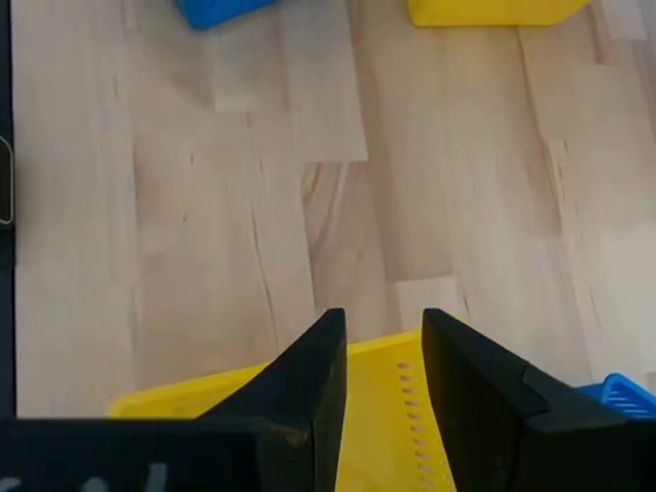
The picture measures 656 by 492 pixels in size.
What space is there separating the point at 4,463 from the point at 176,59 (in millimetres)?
270

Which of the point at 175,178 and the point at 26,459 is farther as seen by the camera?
the point at 175,178

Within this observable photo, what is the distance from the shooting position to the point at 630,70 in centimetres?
35.4

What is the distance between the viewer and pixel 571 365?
285 millimetres

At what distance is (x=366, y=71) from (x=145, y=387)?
0.231 meters

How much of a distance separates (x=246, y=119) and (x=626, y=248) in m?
0.284

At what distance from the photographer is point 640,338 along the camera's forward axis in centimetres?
30.3

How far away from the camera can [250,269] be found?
0.249 m

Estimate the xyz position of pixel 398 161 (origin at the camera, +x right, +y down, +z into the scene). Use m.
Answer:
(0.046, -0.054, 0.285)

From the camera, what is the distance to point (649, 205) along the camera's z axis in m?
0.330

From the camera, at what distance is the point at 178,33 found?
0.881ft

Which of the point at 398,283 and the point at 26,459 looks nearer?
the point at 26,459

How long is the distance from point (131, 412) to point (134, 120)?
0.518 ft

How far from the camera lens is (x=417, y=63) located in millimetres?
305

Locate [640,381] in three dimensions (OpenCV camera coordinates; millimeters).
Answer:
(218, 95, 295)

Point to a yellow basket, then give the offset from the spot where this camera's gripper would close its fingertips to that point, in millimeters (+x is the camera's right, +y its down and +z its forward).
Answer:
(391, 402), offset (21, 70, 143)

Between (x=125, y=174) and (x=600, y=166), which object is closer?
(x=125, y=174)

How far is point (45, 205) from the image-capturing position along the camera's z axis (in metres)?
0.233
